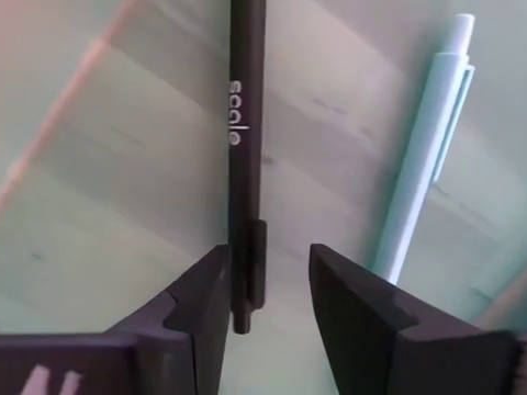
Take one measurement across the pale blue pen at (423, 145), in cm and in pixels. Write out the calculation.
Physical span: about 1.4 cm
Opposite edges: (409, 141), (446, 153)
Span in the image = sqrt((446 - 409)^2 + (153 - 141)^2) = 39 px
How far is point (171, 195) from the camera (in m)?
0.117
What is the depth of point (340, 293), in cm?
8.1
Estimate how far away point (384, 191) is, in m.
0.124
